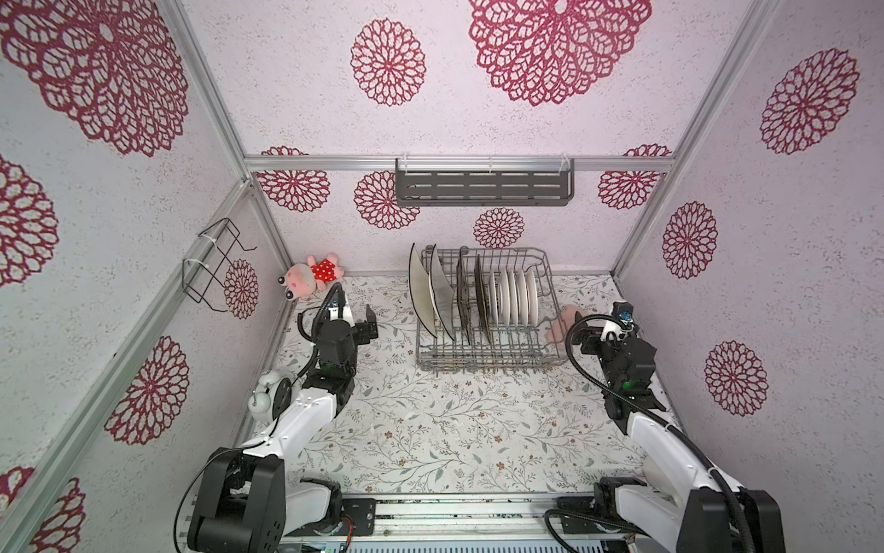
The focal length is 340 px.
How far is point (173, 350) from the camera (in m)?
0.725
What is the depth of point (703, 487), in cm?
43.9
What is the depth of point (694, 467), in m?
0.471
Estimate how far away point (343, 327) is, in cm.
65.4
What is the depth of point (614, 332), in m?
0.717
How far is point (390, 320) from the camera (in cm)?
110.6
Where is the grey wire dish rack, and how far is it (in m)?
(472, 316), 1.097 m
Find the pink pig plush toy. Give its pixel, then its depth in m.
(301, 281), 1.121 m
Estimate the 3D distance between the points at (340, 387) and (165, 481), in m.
0.444
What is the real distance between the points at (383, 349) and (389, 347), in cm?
1.9
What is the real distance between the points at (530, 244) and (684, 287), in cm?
46.9
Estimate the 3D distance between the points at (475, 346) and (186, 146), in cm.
86.7
